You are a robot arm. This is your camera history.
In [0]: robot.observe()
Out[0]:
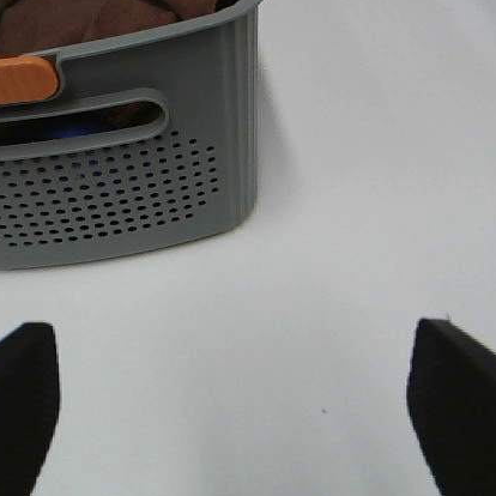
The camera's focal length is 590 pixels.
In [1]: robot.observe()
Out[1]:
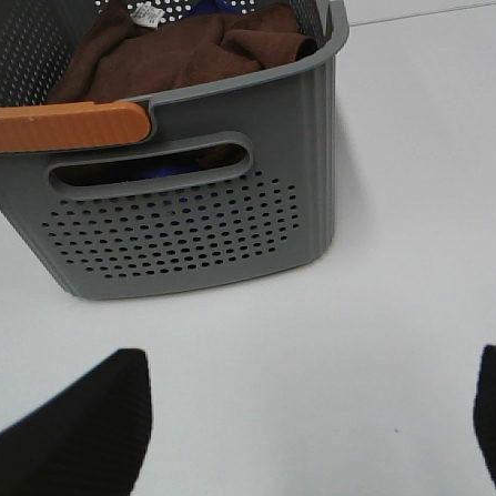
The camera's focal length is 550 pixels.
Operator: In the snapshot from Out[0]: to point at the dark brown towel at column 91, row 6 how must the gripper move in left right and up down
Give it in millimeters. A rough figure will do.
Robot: Before approaching the dark brown towel at column 91, row 6, the arm must first move 95 mm to the left and 56 mm up.
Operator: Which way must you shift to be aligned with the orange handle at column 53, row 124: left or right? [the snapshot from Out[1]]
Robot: Compared with the jaws, the orange handle at column 53, row 124 is off to the left.
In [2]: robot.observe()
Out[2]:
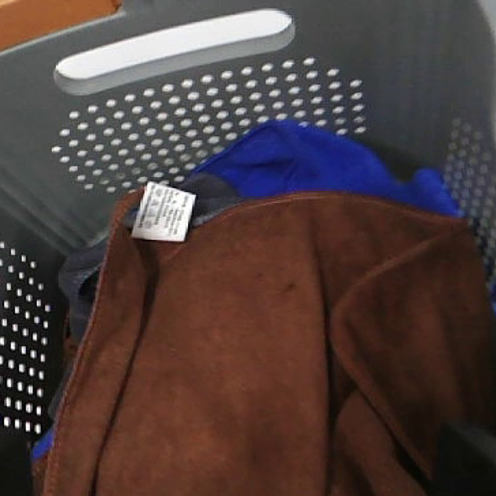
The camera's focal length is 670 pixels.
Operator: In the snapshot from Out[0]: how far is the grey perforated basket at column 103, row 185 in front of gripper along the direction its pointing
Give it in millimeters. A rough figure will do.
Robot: Measured along the approach axis, the fingertips are short of the grey perforated basket at column 103, row 185 by 255 mm.
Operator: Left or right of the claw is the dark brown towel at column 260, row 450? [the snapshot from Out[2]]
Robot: With respect to the fingers, the dark brown towel at column 260, row 450 is located on the right.
